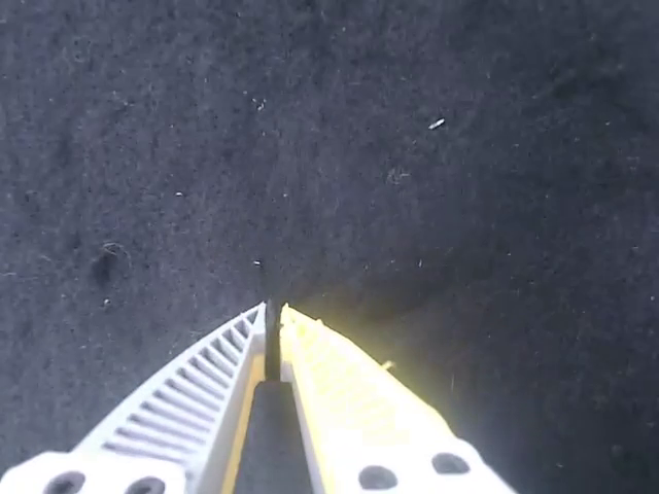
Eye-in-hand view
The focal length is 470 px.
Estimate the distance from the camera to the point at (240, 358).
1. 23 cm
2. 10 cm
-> 2
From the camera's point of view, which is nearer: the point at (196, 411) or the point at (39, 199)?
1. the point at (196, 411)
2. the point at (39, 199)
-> 1
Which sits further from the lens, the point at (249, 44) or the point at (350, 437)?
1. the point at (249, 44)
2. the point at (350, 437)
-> 1
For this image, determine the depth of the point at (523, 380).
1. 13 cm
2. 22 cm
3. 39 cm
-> 1
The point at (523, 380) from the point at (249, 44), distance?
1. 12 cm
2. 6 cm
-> 1
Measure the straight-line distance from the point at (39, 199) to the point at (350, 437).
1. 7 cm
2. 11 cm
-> 2
